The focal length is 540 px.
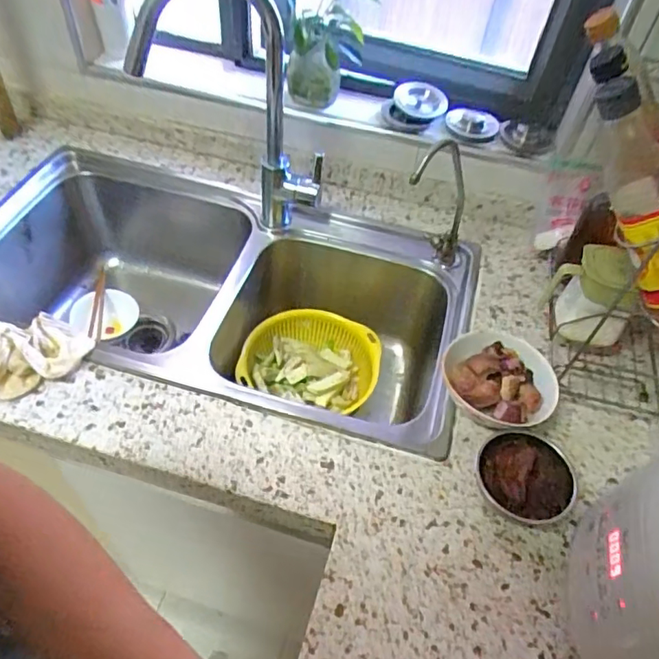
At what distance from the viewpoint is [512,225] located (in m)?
0.946

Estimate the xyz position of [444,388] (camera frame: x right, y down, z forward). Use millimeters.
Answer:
(143, 75, 675)

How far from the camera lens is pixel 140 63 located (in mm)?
634

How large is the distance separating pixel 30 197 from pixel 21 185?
36 millimetres

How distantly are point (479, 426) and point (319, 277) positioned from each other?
1.299ft

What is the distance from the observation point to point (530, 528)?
58.3 cm

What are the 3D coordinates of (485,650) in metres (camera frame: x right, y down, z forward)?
(0.148, 0.305, 0.501)

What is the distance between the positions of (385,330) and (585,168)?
0.382 metres

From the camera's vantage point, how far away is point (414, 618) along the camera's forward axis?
51.6cm

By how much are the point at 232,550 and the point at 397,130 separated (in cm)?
70.1

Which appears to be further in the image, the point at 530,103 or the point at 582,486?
the point at 530,103

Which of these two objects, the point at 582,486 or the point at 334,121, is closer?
the point at 582,486

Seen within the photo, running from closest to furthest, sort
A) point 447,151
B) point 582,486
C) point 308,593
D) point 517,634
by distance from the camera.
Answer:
point 517,634
point 582,486
point 308,593
point 447,151

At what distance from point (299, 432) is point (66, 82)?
0.765 metres

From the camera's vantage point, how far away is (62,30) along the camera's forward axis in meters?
0.904

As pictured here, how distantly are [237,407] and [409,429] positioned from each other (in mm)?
211

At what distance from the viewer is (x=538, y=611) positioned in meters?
0.527

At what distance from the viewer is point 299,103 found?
0.917 m

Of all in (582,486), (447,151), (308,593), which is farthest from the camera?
(447,151)

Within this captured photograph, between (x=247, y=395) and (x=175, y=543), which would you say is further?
(x=175, y=543)

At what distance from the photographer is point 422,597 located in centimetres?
53.1

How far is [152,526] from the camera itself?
77.2cm

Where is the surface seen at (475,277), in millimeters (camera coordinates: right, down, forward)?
(222, -78, 837)
